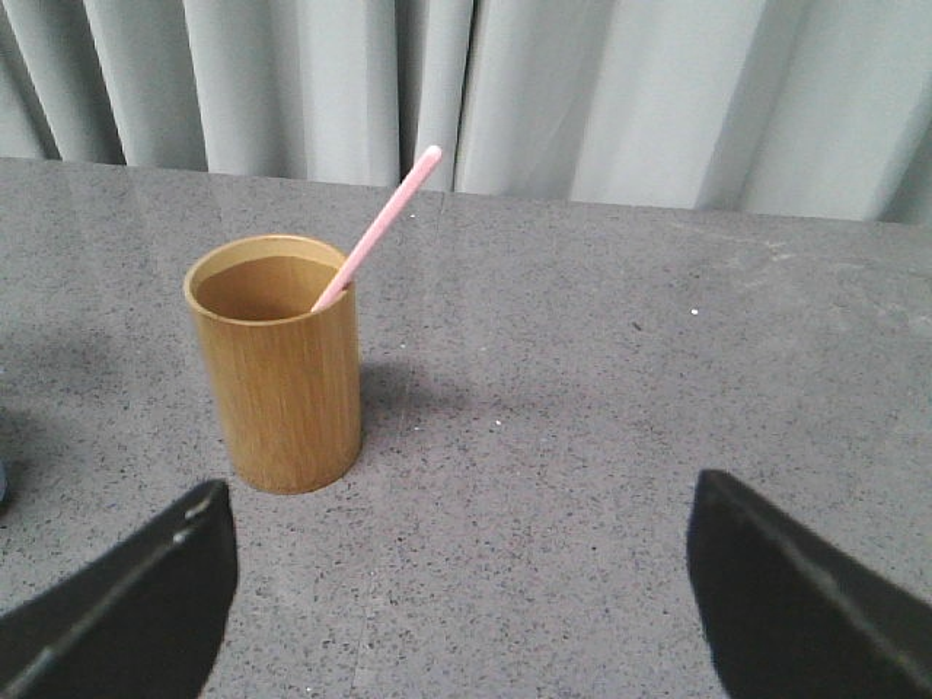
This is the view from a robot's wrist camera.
* **the pale pink chopstick at x=431, y=156 camera depth:** 301 mm
* **width across the bamboo holder at x=283, y=363:** 76 mm
* **the bamboo holder at x=283, y=363 span:** 145 mm
